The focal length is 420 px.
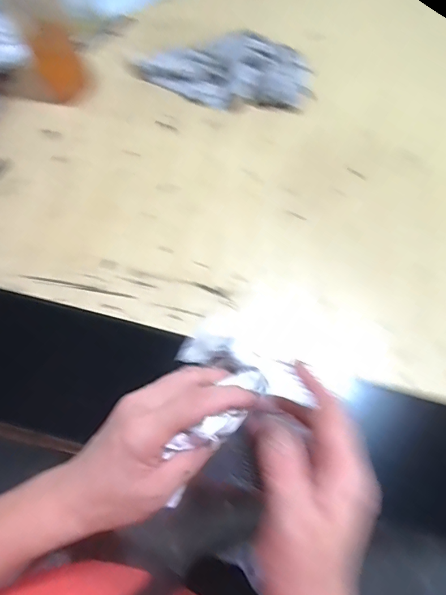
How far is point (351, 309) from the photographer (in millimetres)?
497

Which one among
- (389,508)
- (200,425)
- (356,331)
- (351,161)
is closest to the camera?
(200,425)

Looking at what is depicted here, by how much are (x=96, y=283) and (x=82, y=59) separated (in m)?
0.34

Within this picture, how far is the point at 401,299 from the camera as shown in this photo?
0.49 meters

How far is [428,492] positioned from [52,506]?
1.21 metres

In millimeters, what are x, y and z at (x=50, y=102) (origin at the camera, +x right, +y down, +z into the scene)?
(-243, -275, 589)

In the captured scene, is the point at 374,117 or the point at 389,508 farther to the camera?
the point at 389,508

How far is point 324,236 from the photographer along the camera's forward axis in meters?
0.50

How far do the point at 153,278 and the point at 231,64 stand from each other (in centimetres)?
31.1

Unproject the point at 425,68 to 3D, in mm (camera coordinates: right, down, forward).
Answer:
(294, -332, 606)

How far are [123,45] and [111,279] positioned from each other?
0.38m

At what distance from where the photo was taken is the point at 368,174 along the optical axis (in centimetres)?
53.5

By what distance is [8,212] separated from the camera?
1.730ft

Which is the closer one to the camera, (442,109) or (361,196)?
(361,196)

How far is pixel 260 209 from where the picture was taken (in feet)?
1.68

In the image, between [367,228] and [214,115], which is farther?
[214,115]

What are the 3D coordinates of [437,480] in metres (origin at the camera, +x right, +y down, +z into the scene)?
(0.599, 0.511, 1.170)

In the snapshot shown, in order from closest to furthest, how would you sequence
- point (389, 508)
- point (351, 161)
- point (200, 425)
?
point (200, 425)
point (351, 161)
point (389, 508)

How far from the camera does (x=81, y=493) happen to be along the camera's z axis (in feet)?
0.89

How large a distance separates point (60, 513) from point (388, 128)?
57.9cm

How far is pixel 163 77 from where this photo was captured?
581 millimetres

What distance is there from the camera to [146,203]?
0.54m

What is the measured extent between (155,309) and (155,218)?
0.12 metres
